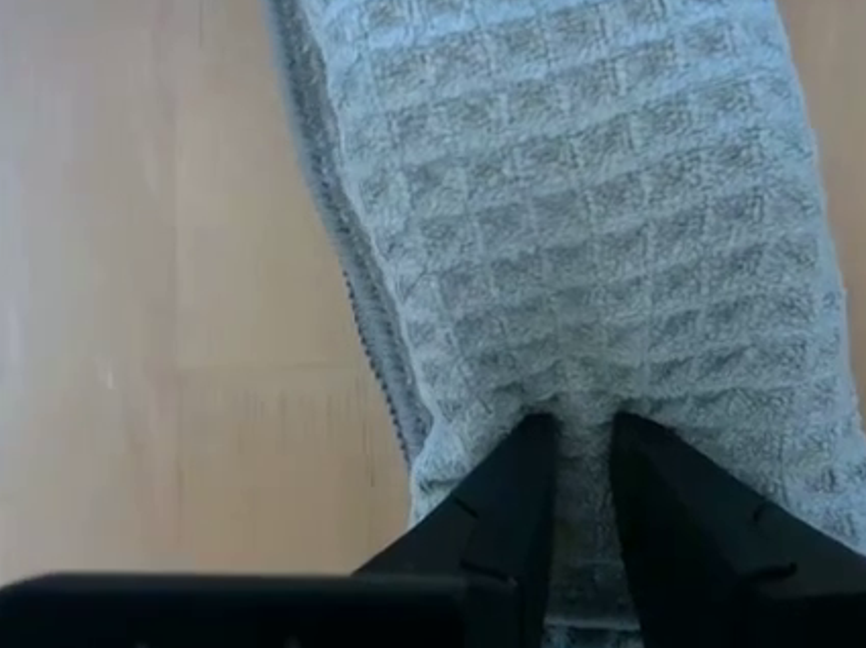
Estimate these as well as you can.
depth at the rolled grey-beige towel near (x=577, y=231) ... 9.4 centimeters
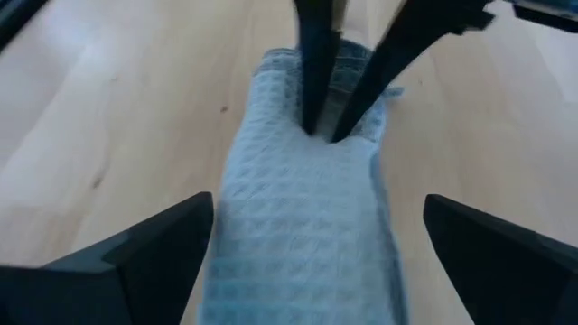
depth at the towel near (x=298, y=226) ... 11.3 centimeters
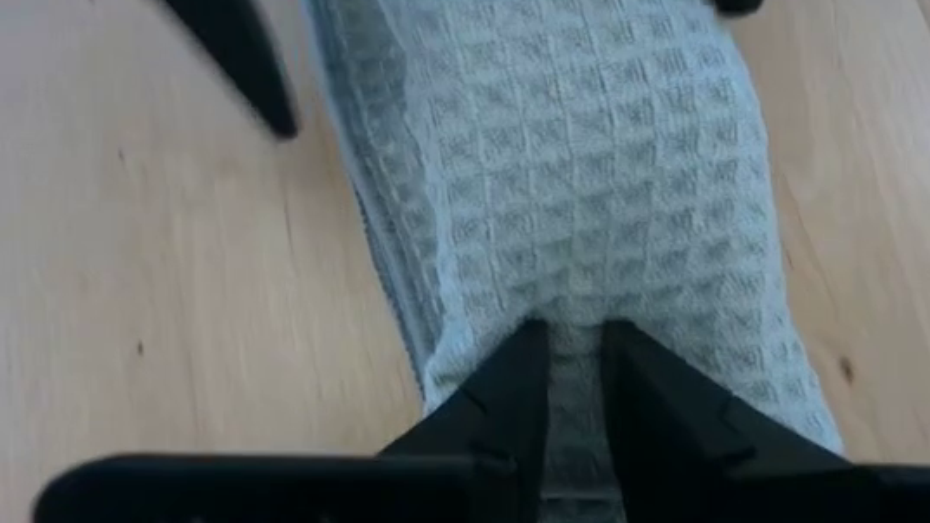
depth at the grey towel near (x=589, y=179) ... 9.9 centimeters
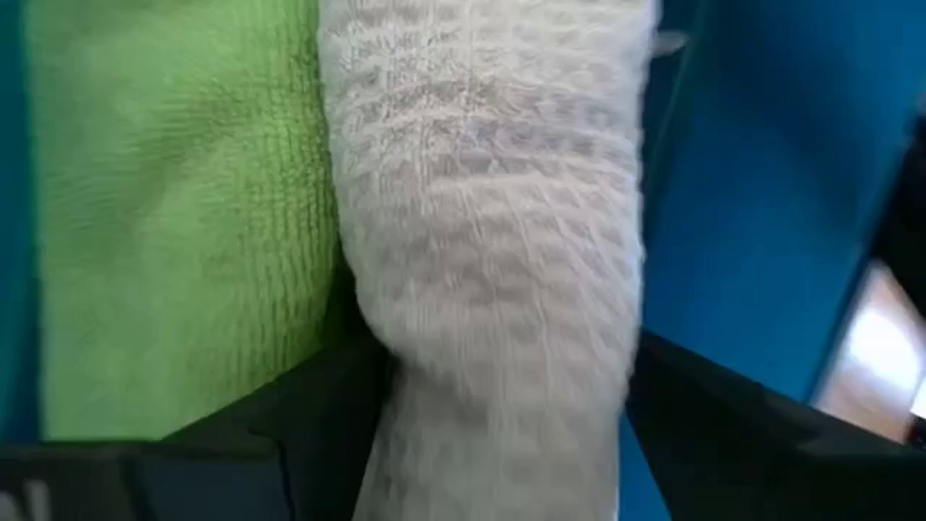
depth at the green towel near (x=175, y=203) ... 8.8 centimeters
